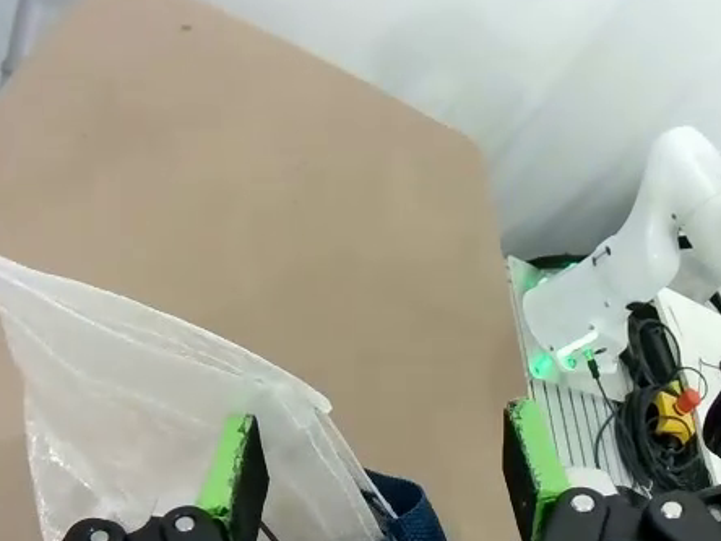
Which lies at the greater depth: the spot at pixel (296, 25) or the spot at pixel (699, 405)? spot at pixel (296, 25)
the depth at the spot at pixel (427, 125) in cm? Number only. 80.2
Estimate the true distance between the spot at pixel (161, 270) and the spot at pixel (427, 125). (in cm) Number only. 47.6
Please report the distance between the lens and the spot at pixel (197, 202). (in cm) Number only. 50.8
From where the camera sits, does the spot at pixel (161, 270) lie nearer than the spot at pixel (333, 138)? Yes or no? Yes
distance from the spot at pixel (375, 2) to the spot at pixel (333, 138) in cm? Number only. 77.9
